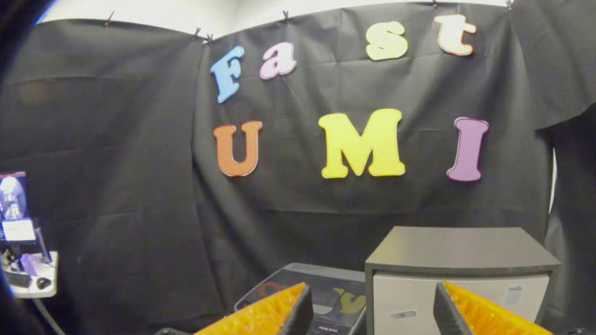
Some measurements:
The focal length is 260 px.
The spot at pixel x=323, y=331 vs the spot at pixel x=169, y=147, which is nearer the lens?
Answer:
the spot at pixel x=323, y=331
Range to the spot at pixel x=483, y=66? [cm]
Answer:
83.5 cm
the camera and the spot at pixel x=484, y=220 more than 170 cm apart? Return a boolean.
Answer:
false
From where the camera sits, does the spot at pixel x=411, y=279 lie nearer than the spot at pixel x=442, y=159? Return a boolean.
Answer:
true
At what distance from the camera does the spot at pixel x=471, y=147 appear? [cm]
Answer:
85.4 cm
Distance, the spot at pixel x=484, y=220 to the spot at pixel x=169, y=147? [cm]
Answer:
162.4 cm
